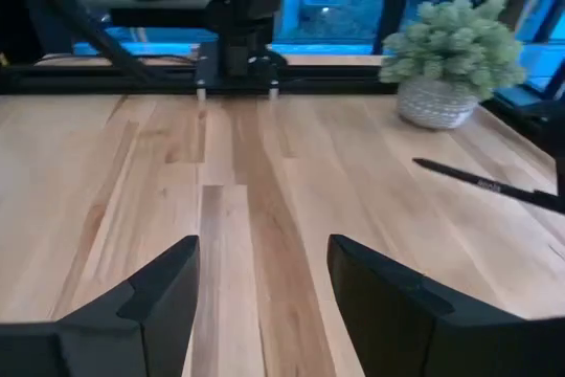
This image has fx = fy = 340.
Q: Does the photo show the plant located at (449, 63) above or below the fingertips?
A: Above
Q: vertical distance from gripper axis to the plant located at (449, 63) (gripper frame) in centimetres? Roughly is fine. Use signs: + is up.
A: +5
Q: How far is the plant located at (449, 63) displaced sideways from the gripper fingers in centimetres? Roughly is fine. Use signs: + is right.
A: +22
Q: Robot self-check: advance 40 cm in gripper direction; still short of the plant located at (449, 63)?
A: No
